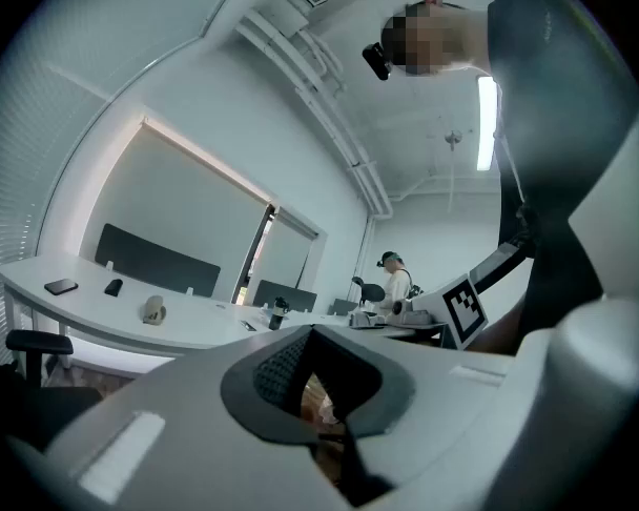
1. Would point (451, 232) be farther from the viewpoint than point (420, 152)?
Yes
2. How far does point (170, 240) lie from the point of view of this shot?
88 cm
3. Give the depth of point (424, 247) relative to the camera.
265 cm
4. Could you tell me how far apart point (297, 115) and point (223, 304) really are?
211 cm
5. Depth-wise, which is further back, point (223, 304) or point (323, 133)?
Point (323, 133)
6. Compute the depth of point (297, 115) in camera coordinates.
147 cm
